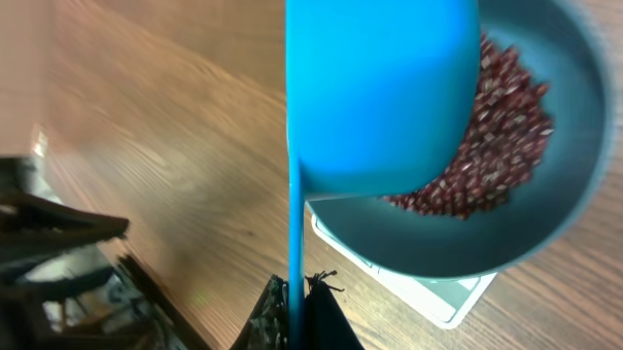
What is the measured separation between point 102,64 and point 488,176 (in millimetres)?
624

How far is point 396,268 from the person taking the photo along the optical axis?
0.635ft

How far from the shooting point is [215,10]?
1.308ft

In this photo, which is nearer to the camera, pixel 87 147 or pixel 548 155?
pixel 548 155

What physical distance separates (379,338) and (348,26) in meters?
0.307

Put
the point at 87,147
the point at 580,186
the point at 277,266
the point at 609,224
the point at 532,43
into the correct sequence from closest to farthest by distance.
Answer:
the point at 580,186, the point at 532,43, the point at 609,224, the point at 277,266, the point at 87,147

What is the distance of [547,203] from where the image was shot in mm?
173

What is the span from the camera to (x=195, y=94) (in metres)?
0.435

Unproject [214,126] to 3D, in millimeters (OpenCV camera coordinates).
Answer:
(-122, -62, 418)

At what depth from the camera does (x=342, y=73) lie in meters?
0.086

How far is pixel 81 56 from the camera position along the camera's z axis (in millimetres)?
611

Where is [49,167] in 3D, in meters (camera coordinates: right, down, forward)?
(-0.604, -0.018, 0.756)

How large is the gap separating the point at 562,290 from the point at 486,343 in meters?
0.071

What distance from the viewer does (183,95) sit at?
1.468 ft

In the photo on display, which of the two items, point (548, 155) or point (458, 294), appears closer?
point (548, 155)

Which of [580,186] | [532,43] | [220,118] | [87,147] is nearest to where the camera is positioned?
[580,186]

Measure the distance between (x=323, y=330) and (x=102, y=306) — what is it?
0.637 metres

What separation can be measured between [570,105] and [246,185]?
312mm

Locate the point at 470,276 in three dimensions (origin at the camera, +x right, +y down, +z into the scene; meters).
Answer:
(0.079, 0.051, 0.167)

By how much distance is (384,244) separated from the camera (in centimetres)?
21.5

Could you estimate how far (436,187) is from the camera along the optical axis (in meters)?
0.220

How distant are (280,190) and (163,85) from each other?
0.828ft

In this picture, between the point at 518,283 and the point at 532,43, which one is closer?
the point at 532,43
